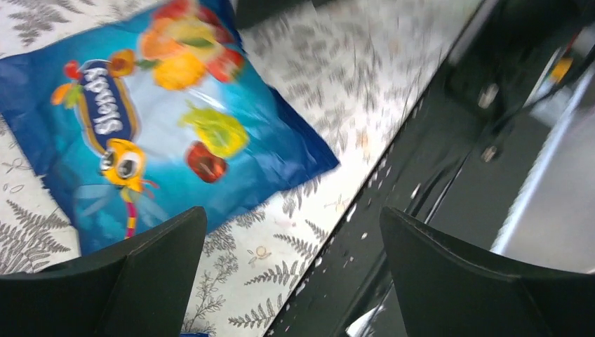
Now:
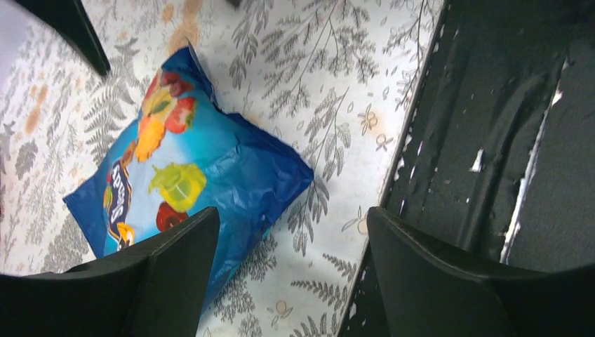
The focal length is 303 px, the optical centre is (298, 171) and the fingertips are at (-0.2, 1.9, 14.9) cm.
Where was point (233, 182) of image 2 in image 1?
[272, 149]
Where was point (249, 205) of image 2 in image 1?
[284, 172]
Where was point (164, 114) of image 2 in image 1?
[204, 54]
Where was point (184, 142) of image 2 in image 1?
[226, 93]
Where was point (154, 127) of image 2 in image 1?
[188, 60]
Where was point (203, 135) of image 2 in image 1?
[247, 94]
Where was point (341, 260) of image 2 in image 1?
[318, 227]
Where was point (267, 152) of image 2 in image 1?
[299, 133]
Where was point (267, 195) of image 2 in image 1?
[299, 169]
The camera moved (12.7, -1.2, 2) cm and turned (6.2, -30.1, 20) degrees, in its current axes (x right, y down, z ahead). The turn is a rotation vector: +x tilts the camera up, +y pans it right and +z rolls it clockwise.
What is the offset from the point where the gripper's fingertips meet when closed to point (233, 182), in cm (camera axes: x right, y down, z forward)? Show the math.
In image 1: (272, 149)
Lens distortion: small
With the camera's turn undone = (272, 149) rotated by (-6.2, 30.1, -20) degrees = (436, 163)
Parallax in x = 436 - 233 = 203 px
Pixels from centre = 436 - 298 = 138 px
Depth = (focal length * move right - pixels from centre * move ahead) / parallax = (303 * 12.7 - 138 * 2) / 203 = (3848.1 - 276) / 203 = 3572.1 / 203 = 17.6 cm
Right of the camera = (x - centre x) * depth / focal length = (233 - 298) * 17.6 / 303 = -3.8 cm
Down from the camera = (y - centre y) * depth / focal length = (182 - 171) * 17.6 / 303 = 0.6 cm
From the fingertips = (right, down, depth) - fingertips = (-3.8, 0.6, 17.6) - (-0.2, 1.9, 14.9) = (-3.6, -1.3, 2.7) cm
Is that point where the fingertips would close? no
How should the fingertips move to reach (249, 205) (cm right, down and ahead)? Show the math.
In image 1: (284, 172)
Lens distortion: small
With the camera's turn undone = (284, 172) rotated by (-6.2, 30.1, -20) degrees = (460, 182)
Parallax in x = 460 - 249 = 211 px
Pixels from centre = 460 - 298 = 162 px
Depth = (focal length * move right - pixels from centre * move ahead) / parallax = (303 * 12.7 - 162 * 2) / 211 = (3848.1 - 324) / 211 = 3524.1 / 211 = 16.7 cm
Right of the camera = (x - centre x) * depth / focal length = (249 - 298) * 16.7 / 303 = -2.7 cm
Down from the camera = (y - centre y) * depth / focal length = (205 - 171) * 16.7 / 303 = 1.9 cm
From the fingertips = (right, down, depth) - fingertips = (-2.7, 1.9, 16.7) - (-0.2, 1.9, 14.9) = (-2.5, 0.0, 1.8) cm
Is that point where the fingertips would close? maybe
